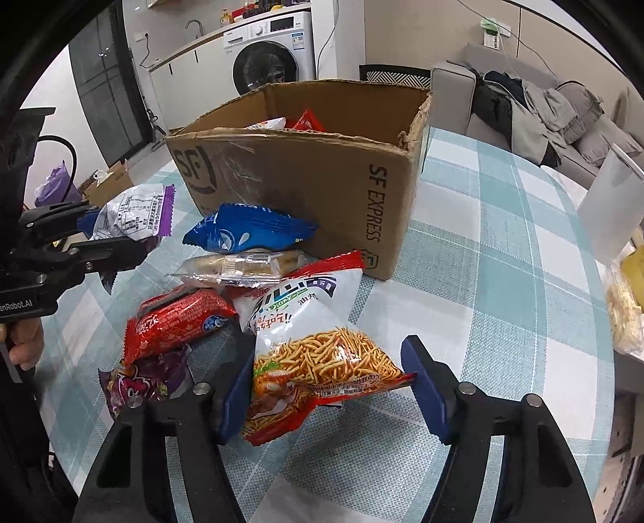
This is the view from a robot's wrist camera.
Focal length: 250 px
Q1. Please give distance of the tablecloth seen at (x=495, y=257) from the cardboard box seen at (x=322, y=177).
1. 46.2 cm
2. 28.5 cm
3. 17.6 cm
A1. 3

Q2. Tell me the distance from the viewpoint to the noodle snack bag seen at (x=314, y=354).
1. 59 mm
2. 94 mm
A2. 2

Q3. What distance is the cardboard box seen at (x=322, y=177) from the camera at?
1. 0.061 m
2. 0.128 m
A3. 2

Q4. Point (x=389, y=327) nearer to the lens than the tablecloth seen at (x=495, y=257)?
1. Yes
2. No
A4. 1

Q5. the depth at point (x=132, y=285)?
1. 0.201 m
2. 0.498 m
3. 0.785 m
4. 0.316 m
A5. 1

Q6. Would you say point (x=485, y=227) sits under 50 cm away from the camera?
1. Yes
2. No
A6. 1

